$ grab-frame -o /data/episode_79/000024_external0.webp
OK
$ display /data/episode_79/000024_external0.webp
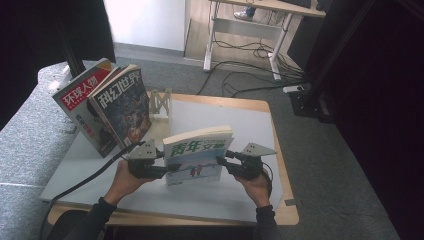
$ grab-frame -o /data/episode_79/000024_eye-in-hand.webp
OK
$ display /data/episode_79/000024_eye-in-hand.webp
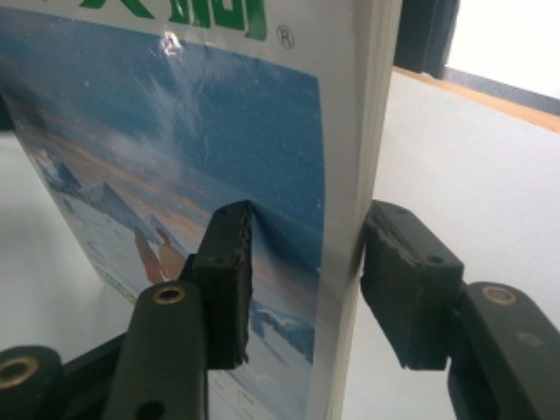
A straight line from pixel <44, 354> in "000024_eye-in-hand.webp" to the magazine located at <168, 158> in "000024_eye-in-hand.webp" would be 7.5 cm long.
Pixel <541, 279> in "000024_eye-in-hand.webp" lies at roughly 24.8 cm from the camera.
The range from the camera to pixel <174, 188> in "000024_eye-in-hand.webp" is 13.7 cm.
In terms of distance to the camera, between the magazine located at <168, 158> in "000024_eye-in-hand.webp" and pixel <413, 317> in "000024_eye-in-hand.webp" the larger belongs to the magazine located at <168, 158> in "000024_eye-in-hand.webp".
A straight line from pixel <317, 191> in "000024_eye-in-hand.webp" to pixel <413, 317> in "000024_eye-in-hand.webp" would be 3.2 cm long.
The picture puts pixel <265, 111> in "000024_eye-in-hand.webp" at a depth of 7.9 cm.
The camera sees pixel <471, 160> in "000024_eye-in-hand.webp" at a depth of 35.0 cm.
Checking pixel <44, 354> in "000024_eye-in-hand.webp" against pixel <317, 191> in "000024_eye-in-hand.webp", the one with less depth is pixel <44, 354> in "000024_eye-in-hand.webp".
